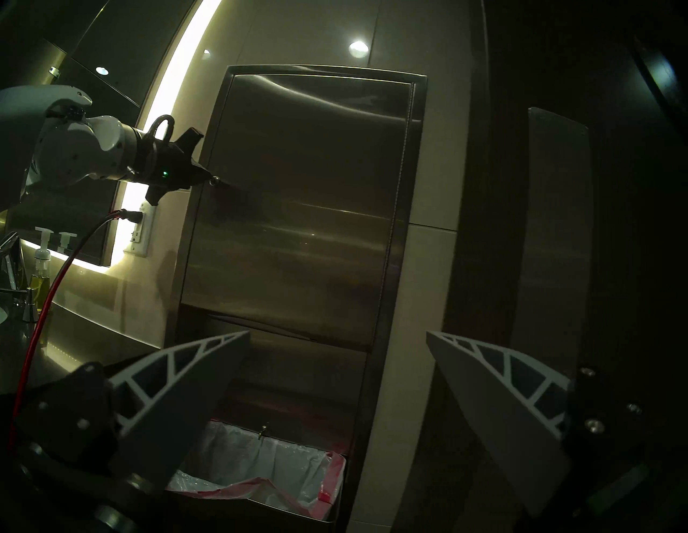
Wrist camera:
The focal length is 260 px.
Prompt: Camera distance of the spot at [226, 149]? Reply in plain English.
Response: From the lens, the spot at [226, 149] is about 50.6 cm away.

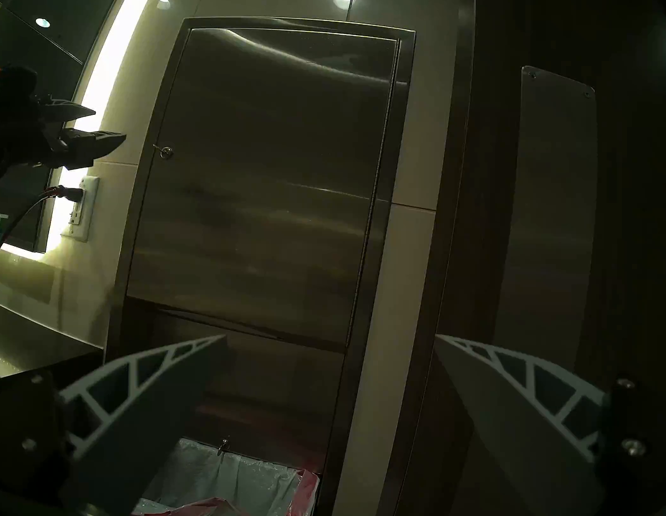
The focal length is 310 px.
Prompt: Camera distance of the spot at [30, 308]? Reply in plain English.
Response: From the lens, the spot at [30, 308] is about 55.2 cm away.

